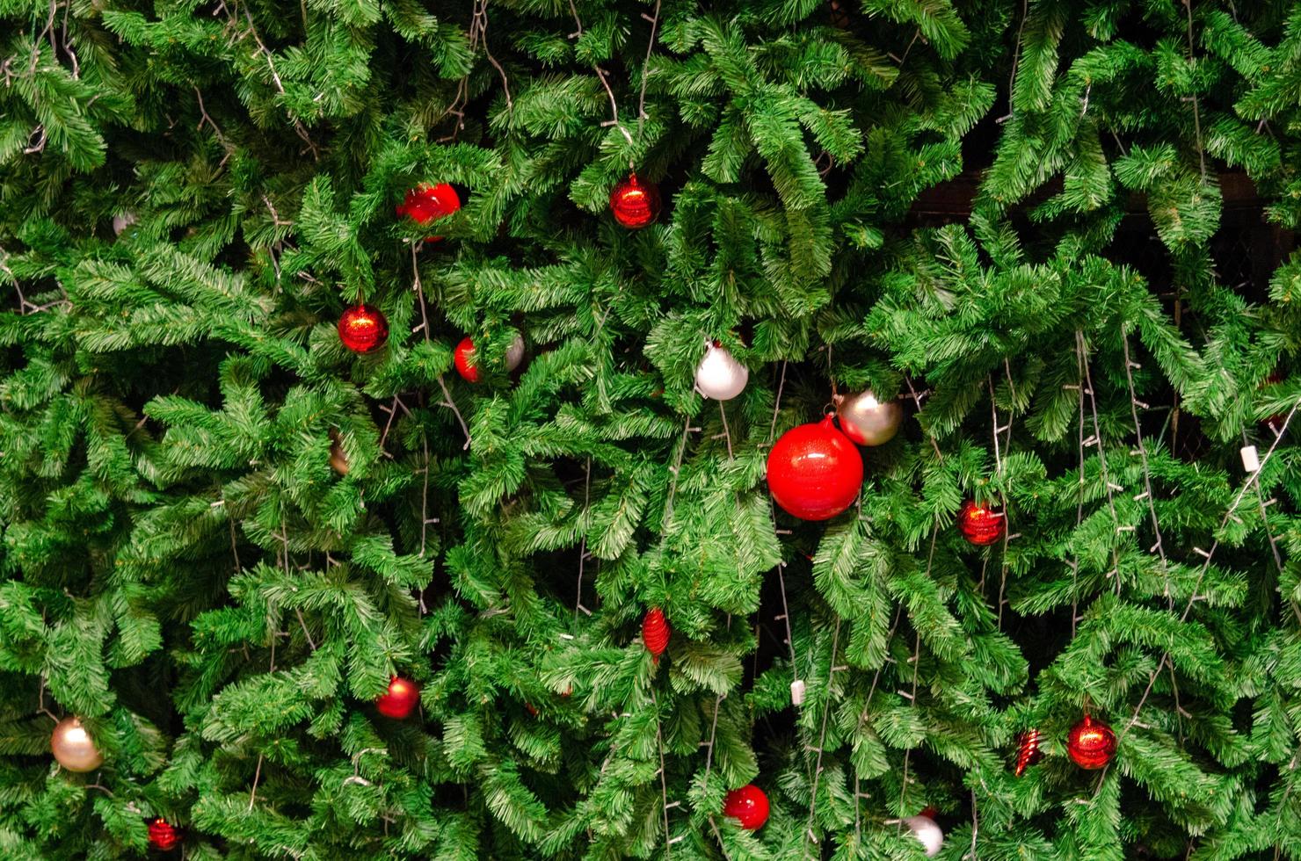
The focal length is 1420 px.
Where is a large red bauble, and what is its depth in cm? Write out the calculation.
Location: (815, 471)
Opposite edges: (813, 423), (816, 519)
Apparent span = √((816 − 813)² + (519 − 423)²) = 96 px
Real span ≈ 15.0 cm
Distance from the camera = focal length × real span / apparent span = 1420 × 15.0 / 96 = 221.9 cm
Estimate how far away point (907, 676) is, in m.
2.367
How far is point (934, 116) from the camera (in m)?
2.191
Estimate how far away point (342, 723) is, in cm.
250.6
